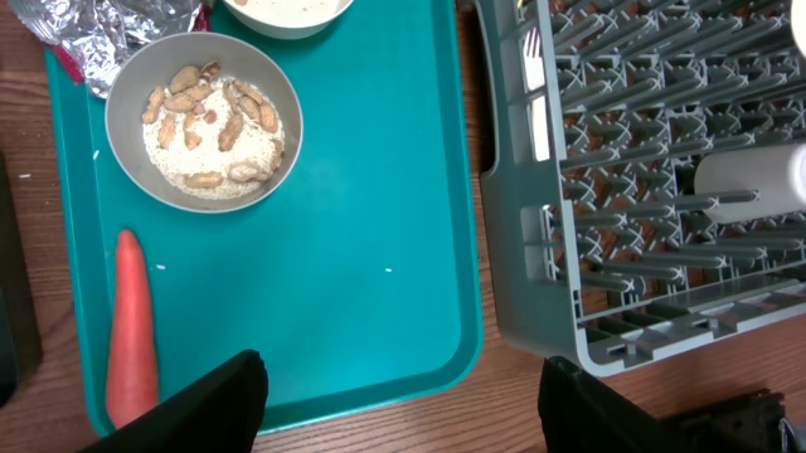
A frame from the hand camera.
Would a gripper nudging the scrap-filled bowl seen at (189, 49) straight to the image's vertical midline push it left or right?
Right
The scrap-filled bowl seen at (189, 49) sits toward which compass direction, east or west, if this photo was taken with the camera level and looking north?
West
